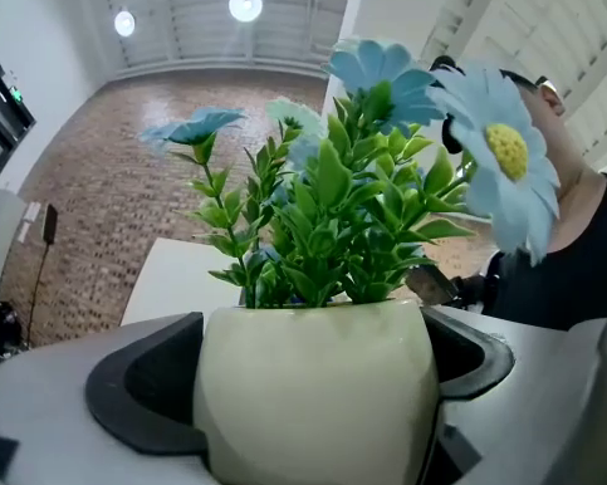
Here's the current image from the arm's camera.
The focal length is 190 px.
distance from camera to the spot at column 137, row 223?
156.6 cm

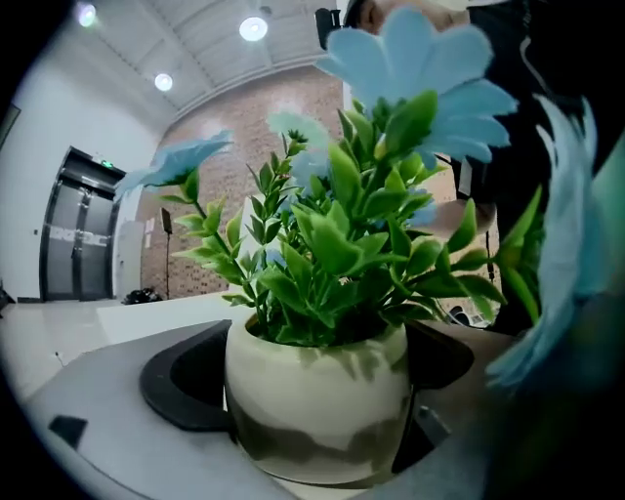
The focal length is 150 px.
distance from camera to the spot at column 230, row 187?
187.1 cm

